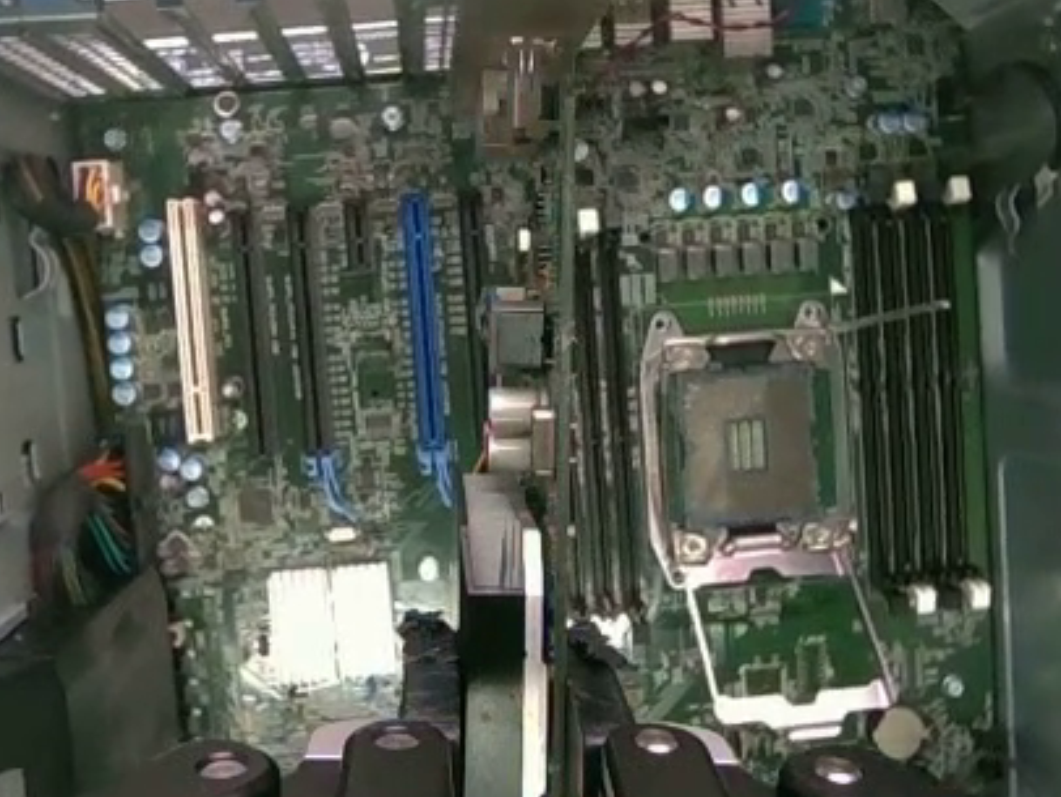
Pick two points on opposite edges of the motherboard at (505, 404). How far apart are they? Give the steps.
Actual span ≈ 31.0 cm
Edge pixels: (141, 426), (976, 377)
Span in the image = √((976 − 141)² + (426 − 377)²) = 836 px
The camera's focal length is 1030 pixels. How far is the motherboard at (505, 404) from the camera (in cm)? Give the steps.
Depth = focal length × actual span / span in the image = 1030 × 31.0 / 836 = 38.2 cm
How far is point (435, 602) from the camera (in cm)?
37.9
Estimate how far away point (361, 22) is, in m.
0.299
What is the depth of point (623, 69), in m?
0.371
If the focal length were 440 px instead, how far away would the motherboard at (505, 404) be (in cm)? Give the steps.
Depth = focal length × actual span / span in the image = 440 × 31.0 / 836 = 16.3 cm
